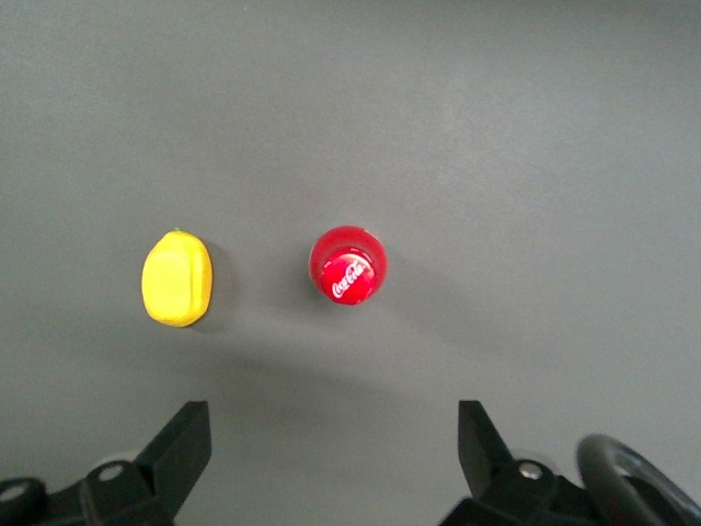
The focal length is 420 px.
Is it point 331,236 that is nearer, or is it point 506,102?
point 331,236

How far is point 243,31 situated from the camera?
359mm

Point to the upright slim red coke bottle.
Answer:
(348, 266)

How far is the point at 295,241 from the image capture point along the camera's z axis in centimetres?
37.4

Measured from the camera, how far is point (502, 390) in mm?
391

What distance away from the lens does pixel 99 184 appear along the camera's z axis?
36.5 centimetres

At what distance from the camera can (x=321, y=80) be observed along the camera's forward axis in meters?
0.365

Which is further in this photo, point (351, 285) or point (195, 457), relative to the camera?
point (351, 285)

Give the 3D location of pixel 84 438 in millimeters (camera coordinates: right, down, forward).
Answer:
(-247, 160, 380)

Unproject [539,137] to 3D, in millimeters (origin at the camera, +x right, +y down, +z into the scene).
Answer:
(164, -112, 375)

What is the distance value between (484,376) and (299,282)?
191 mm

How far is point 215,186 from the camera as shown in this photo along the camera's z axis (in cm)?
36.8

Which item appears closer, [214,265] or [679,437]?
[214,265]

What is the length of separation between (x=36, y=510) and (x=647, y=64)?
49.2 cm

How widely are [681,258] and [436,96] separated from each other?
27.2cm

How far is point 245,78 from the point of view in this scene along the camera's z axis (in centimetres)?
36.2

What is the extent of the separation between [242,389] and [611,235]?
365 millimetres

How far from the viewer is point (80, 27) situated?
13.97 inches
